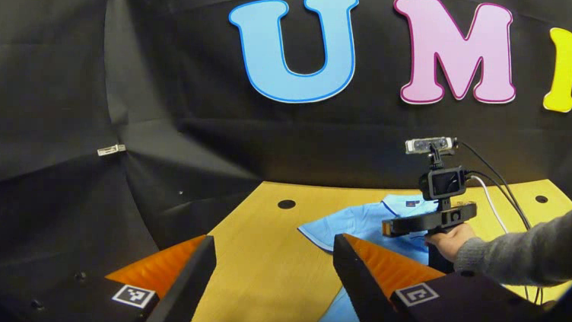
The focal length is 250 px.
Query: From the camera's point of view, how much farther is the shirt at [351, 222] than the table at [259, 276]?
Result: About 166 mm
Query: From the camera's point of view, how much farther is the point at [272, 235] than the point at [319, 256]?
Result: About 89 mm
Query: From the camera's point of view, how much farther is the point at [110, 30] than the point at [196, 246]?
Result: About 367 mm
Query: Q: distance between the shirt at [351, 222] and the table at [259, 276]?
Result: About 292 mm
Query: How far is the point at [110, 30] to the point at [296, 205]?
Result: About 861 mm
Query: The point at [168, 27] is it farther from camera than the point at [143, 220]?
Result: No
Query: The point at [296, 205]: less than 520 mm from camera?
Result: No
